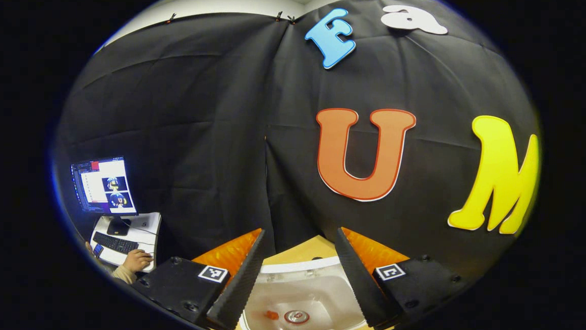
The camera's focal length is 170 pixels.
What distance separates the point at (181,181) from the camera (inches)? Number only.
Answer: 25.1
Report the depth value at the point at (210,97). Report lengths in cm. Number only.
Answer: 58.7
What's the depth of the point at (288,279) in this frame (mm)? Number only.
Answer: 221
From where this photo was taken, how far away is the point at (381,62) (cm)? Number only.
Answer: 32.3
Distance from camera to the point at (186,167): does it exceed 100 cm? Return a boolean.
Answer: false
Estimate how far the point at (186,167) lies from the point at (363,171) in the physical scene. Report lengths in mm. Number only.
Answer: 713
